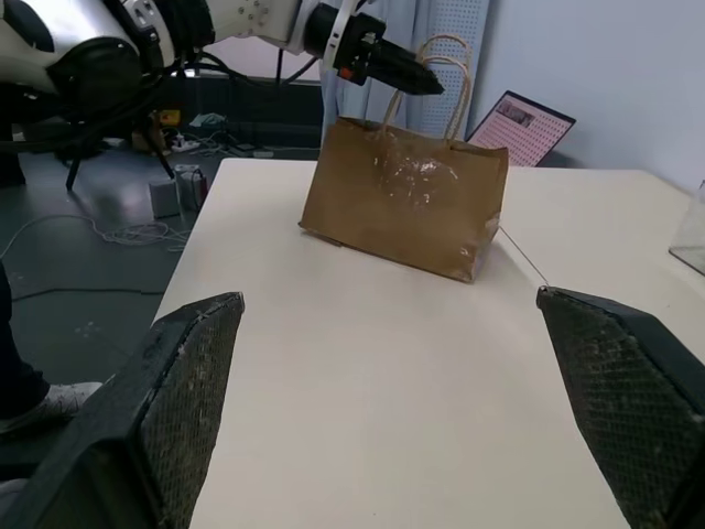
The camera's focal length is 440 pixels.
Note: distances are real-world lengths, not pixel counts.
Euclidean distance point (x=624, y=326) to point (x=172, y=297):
366 mm
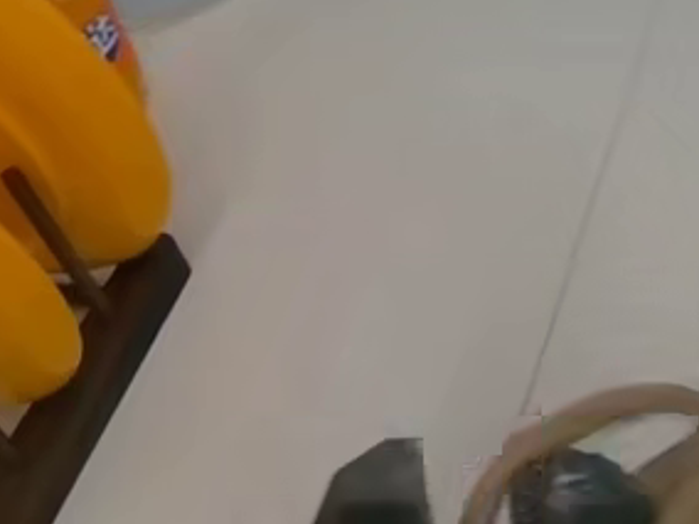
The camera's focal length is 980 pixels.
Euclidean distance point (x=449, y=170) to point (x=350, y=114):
74 mm
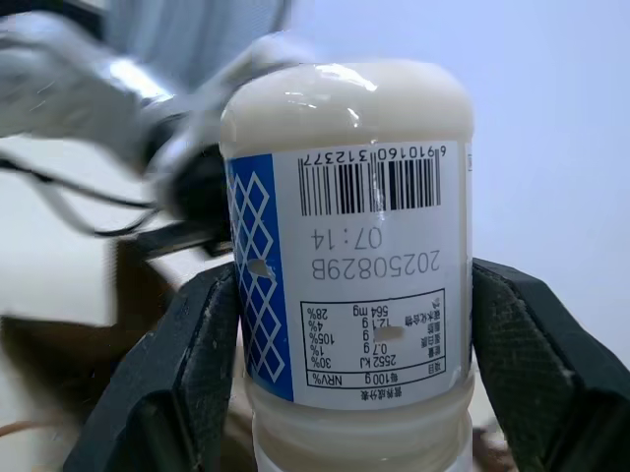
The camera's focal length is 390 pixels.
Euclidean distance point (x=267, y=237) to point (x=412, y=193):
29 mm
